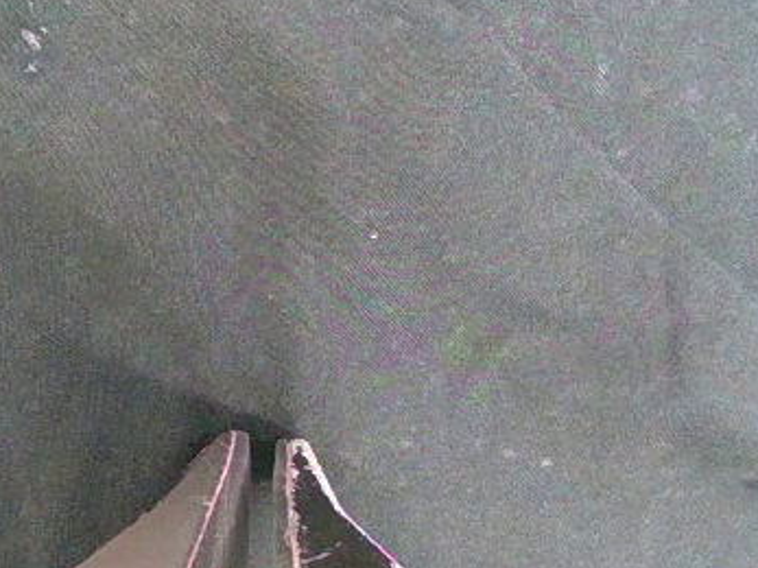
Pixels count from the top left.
Is the black cloth at (514, 145) located at the right of the gripper, in this picture?

Yes.

Distance from the jaw tips to the black cloth at (514, 145) along the approach axis, in mm? No need to be exact.

40

